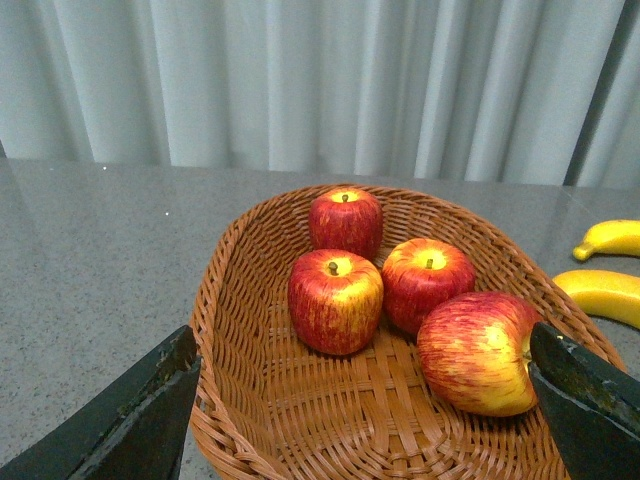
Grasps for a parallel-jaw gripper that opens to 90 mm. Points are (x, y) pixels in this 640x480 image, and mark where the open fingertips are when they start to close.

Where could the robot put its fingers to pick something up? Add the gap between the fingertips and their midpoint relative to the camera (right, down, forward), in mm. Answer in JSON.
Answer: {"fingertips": [[274, 303], [394, 307]], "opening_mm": 87, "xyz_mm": [11, 43, 291]}

